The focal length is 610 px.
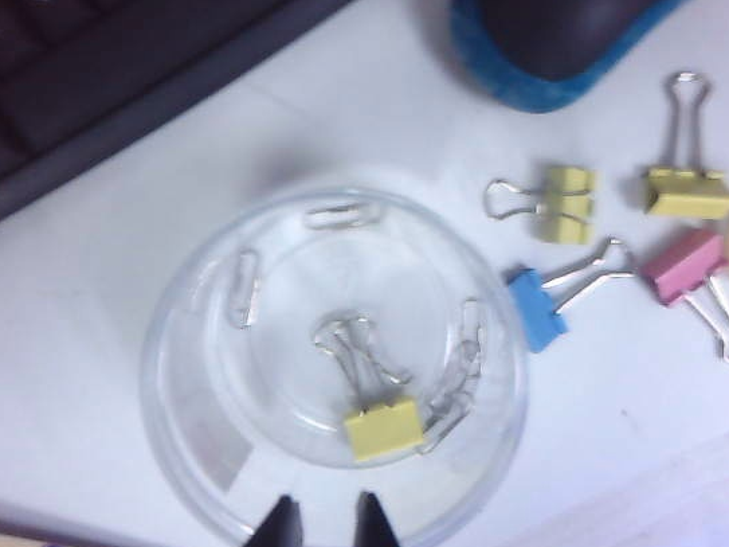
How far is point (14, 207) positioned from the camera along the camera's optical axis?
8.10 inches

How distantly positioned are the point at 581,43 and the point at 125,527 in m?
0.222

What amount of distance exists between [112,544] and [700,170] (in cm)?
24.5

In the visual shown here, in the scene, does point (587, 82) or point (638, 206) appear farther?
point (638, 206)

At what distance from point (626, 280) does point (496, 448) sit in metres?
0.075

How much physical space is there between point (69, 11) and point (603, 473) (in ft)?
0.759

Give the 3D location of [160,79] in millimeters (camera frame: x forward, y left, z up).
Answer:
(194, 64, 60)

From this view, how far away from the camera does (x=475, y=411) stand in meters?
0.216

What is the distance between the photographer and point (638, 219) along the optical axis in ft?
0.681

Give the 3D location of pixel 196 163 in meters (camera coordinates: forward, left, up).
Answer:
(0.212, 0.057, 0.038)

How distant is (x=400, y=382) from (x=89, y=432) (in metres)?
0.111

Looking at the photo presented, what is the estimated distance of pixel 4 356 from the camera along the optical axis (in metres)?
0.221

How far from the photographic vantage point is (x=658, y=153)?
0.205 metres

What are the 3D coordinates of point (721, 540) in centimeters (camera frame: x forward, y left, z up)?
(27.6, -16.4, -12.3)

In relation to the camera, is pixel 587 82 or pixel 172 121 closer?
pixel 587 82

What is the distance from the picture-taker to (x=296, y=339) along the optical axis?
21.6cm

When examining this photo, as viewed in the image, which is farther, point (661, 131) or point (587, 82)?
point (661, 131)

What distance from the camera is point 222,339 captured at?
0.712ft

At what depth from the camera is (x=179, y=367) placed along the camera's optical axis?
219mm

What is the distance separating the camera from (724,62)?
0.663ft

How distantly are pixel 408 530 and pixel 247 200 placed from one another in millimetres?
131
